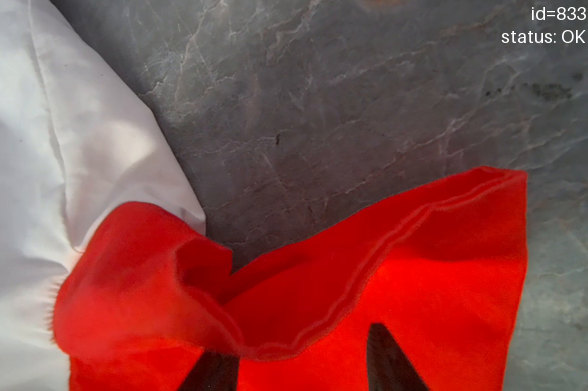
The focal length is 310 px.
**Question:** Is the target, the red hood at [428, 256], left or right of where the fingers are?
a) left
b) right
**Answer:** b

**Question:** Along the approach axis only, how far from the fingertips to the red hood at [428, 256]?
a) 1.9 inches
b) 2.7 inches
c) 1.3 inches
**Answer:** c

